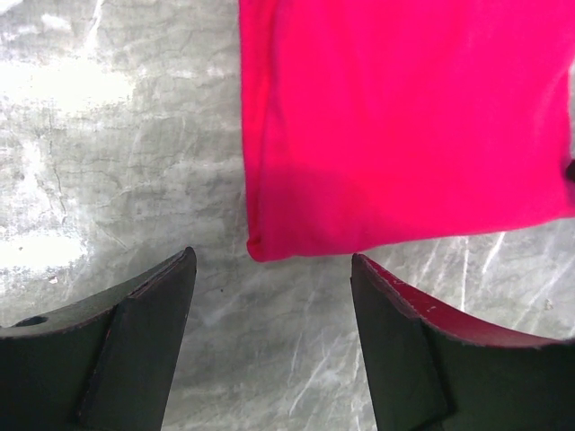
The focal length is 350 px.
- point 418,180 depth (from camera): 0.198 metres
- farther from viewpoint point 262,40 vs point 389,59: Point 389,59
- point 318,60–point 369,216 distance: 0.083 metres
